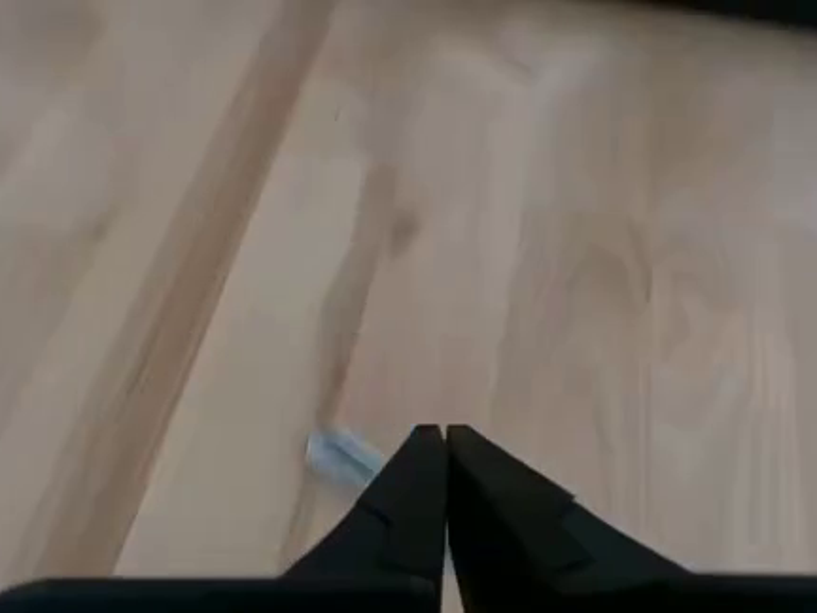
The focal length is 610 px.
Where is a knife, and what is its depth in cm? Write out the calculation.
Location: (339, 455)
Endpoints: (325, 480), (358, 436)
Size in the image = sqrt((358 - 325)**2 + (480 - 436)**2) = 55 px
Actual size ~ 1.6 cm
Distance = focal length * actual size / size in the image = 610 * 1.6 / 55 = 17.7 cm
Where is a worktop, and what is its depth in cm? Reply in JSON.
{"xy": [683, 246], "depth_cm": 22.4}
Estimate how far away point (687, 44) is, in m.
0.28
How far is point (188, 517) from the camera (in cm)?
17.0
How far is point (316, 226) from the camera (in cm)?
21.9
